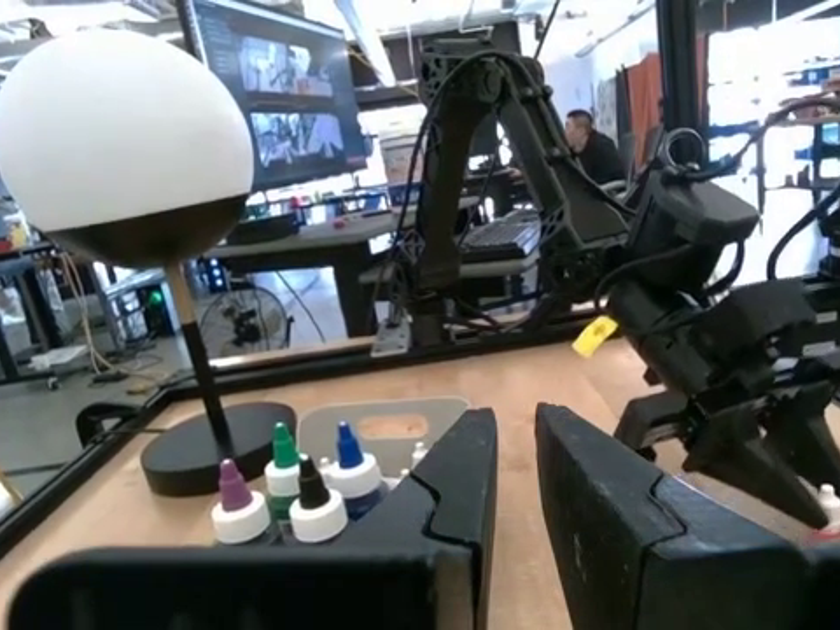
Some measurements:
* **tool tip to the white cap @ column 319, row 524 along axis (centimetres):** 13.3
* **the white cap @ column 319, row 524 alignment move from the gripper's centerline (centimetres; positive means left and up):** [7.9, -13.6]
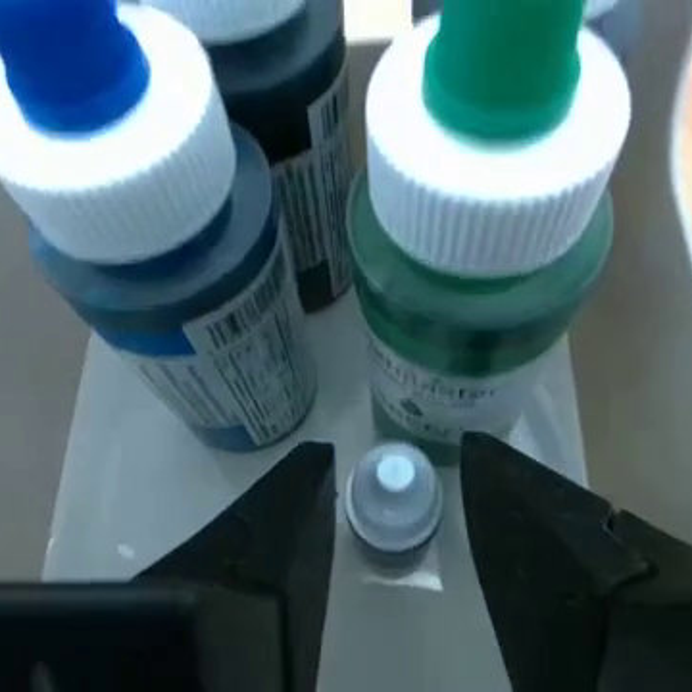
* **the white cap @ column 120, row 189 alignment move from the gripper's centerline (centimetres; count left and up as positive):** [3.4, 4.8]
